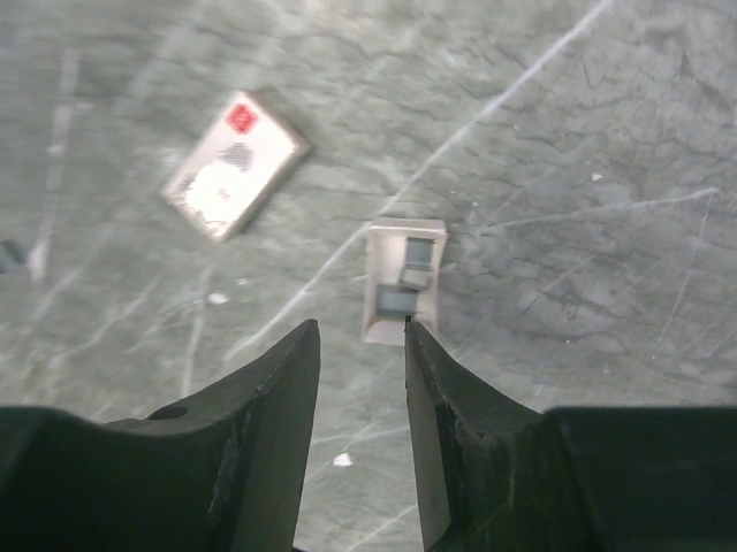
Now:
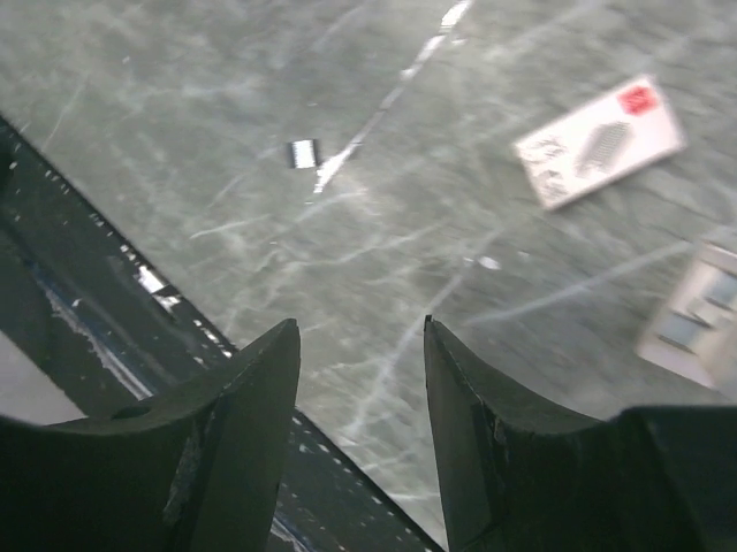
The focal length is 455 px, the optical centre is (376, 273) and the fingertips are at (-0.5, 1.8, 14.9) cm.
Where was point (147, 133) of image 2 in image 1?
out of view
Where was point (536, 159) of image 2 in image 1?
[185, 200]
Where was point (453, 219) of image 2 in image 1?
[166, 270]
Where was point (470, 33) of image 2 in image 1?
[92, 95]
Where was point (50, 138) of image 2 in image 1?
out of view
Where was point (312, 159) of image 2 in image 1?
[14, 259]
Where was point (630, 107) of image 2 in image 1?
[238, 127]
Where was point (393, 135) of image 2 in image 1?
[76, 211]
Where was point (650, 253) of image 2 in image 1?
[345, 242]
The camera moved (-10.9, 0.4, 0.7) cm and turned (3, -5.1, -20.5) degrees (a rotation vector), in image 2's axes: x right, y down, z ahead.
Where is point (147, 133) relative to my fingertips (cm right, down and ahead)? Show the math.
Match in image 1: out of view, so can't triangulate
Depth by eye ≈ 24.2 cm
Right of the camera = (x − centre x) × depth / focal length = (147 − 376) × 24.2 / 455 = -12.2 cm
Down from the camera = (y − centre y) × depth / focal length = (133 − 273) × 24.2 / 455 = -7.4 cm
Offset = (right, down, depth) − fingertips = (-12.2, -7.4, 24.2) − (-0.5, 1.8, 14.9) = (-11.7, -9.2, 9.3) cm
Between the fingers? no
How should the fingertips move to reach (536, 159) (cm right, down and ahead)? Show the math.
Match in image 1: (185, 200)
Lens distortion: small
Without the rotation = (185, 200) rotated by (-3, 5.1, 20.5) degrees = (263, 173)
Shift in x = 263 − 536 = -273 px
Pixels from centre = 263 − 376 = -113 px
Depth = (focal length × move right − pixels from centre × move ahead) / shift = (455 × (-10.9) − (-113) × 0.7) / (-273) = (-4959.5 − (-79.1)) / (-273) = -4880.4 / (-273) = 17.9 cm
Right of the camera = (x − centre x) × depth / focal length = (536 − 376) × 17.9 / 455 = 6.3 cm
Down from the camera = (y − centre y) × depth / focal length = (159 − 273) × 17.9 / 455 = -4.5 cm
Offset = (right, down, depth) − fingertips = (6.3, -4.5, 17.9) − (-0.5, 1.8, 14.9) = (6.8, -6.3, 3.0) cm
Between the fingers? no
